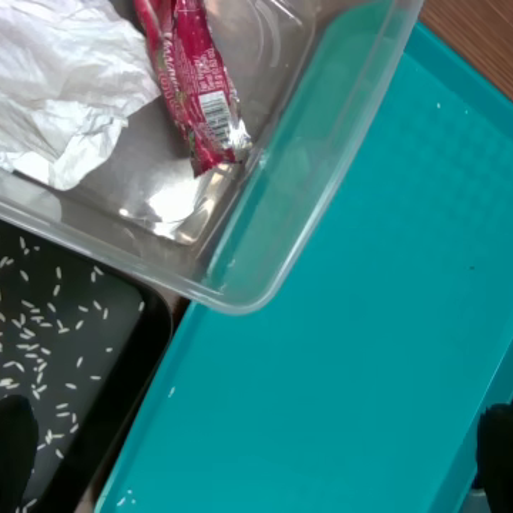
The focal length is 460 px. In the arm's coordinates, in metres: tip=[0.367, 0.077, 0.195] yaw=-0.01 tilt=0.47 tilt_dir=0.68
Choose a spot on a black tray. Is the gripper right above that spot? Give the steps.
Black tray: pixel (109, 328)
Spot straight below the gripper: (138, 262)
Error right in the image ≈ -0.019 m
Error up in the image ≈ -0.038 m
Image right, in the arm's axes = (cos(yaw), sin(yaw)) = (cos(-0.01), sin(-0.01)) = (1.000, -0.010)
Image up, in the arm's axes = (-sin(yaw), cos(yaw)) = (0.010, 1.000)
Move = error right · image right + error up · image up = -0.019 · (1.000, -0.010) + (-0.038) · (0.010, 1.000) = (-0.019, -0.038) m
New position = tip + move = (0.367, 0.077) + (-0.019, -0.038) = (0.348, 0.039) m
Length of the move = √((-0.019)² + (-0.038)²) = 0.042 m
Lined up (within 0.02 m)? 0.042 ≥ 0.02, so no
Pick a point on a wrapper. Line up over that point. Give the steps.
Wrapper: pixel (190, 71)
Spot straight below the gripper: (138, 262)
Error right in the image ≈ 0.024 m
Error up in the image ≈ 0.104 m
Image right, in the arm's axes = (cos(yaw), sin(yaw)) = (cos(-0.01), sin(-0.01)) = (1.000, -0.010)
Image up, in the arm's axes = (-sin(yaw), cos(yaw)) = (0.010, 1.000)
Move = error right · image right + error up · image up = 0.024 · (1.000, -0.010) + 0.104 · (0.010, 1.000) = (0.025, 0.104) m
New position = tip + move = (0.367, 0.077) + (0.025, 0.104) = (0.392, 0.181) m
Length of the move = √(0.025² + 0.104²) = 0.107 m
Lined up already (within 0.02 m)? 0.107 ≥ 0.02, so no
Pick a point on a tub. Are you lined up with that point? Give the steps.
Tub: pixel (272, 242)
Spot straight below the gripper: (138, 262)
Error right in the image ≈ 0.051 m
Error up in the image ≈ 0.021 m
Image right, in the arm's axes = (cos(yaw), sin(yaw)) = (cos(-0.01), sin(-0.01)) = (1.000, -0.010)
Image up, in the arm's axes = (-sin(yaw), cos(yaw)) = (0.010, 1.000)
Move = error right · image right + error up · image up = 0.051 · (1.000, -0.010) + 0.021 · (0.010, 1.000) = (0.051, 0.020) m
New position = tip + move = (0.367, 0.077) + (0.051, 0.020) = (0.418, 0.097) m
Length of the move = √(0.051² + 0.020²) = 0.055 m
Lined up (within 0.02 m)? 0.055 ≥ 0.02, so no
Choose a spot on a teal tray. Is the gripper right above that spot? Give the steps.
Teal tray: pixel (372, 314)
Spot straight below the gripper: (138, 262)
Error right in the image ≈ 0.169 m
Error up in the image ≈ -0.048 m
Image right, in the arm's axes = (cos(yaw), sin(yaw)) = (cos(-0.01), sin(-0.01)) = (1.000, -0.010)
Image up, in the arm's axes = (-sin(yaw), cos(yaw)) = (0.010, 1.000)
Move = error right · image right + error up · image up = 0.169 · (1.000, -0.010) + (-0.048) · (0.010, 1.000) = (0.169, -0.050) m
New position = tip + move = (0.367, 0.077) + (0.169, -0.050) = (0.536, 0.027) m
Length of the move = √(0.169² + (-0.050)²) = 0.176 m
Lined up (within 0.02 m)? 0.176 ≥ 0.02, so no
